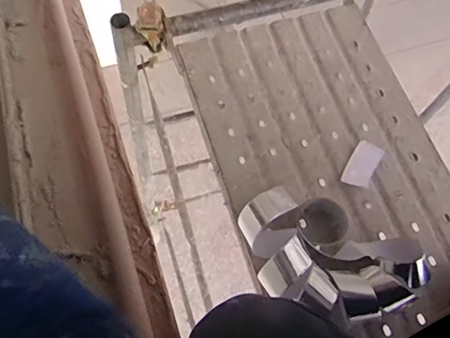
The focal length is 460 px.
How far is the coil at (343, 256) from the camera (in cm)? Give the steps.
Opposite edges: (238, 218), (420, 295)
Physical span: about 31.4 cm
Apparent span = sqrt((420 - 238)^2 + (295 - 218)^2) = 198 px
Depth = focal length * physical span / apparent span = 460 * 31.4 / 198 = 72.9 cm
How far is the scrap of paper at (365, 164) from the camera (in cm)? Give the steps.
Opposite edges: (372, 144), (351, 185)
Physical span: about 8.2 cm
Apparent span = sqrt((372 - 351)^2 + (185 - 144)^2) = 46 px
Depth = focal length * physical span / apparent span = 460 * 8.2 / 46 = 82.0 cm
